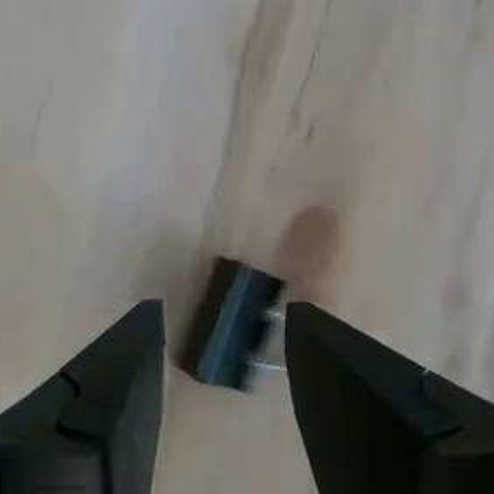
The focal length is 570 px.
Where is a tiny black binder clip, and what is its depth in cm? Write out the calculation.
Pixel: (233, 326)
Opposite edges: (224, 387), (262, 271)
Size in the image = √((262 - 224)² + (387 - 271)²) = 122 px
Physical size ≈ 3.3 cm
Depth = focal length · physical size / size in the image = 570 · 3.3 / 122 = 15.4 cm
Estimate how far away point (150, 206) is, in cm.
15.1
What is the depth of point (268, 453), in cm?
15.5
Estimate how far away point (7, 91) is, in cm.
14.6
